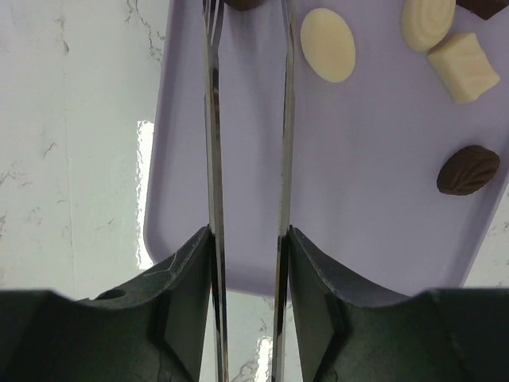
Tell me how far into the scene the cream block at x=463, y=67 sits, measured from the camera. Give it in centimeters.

It's roughly 17.4 centimeters from the lens.

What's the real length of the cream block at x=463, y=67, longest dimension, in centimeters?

Somewhere around 3.6 centimeters.

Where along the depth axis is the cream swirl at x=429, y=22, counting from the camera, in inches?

Maybe 6.8 inches.

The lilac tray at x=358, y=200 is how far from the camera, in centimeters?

I'd estimate 20.9 centimeters.

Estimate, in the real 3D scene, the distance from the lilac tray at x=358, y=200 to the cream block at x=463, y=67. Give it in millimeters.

Somewhere around 97 millimeters.

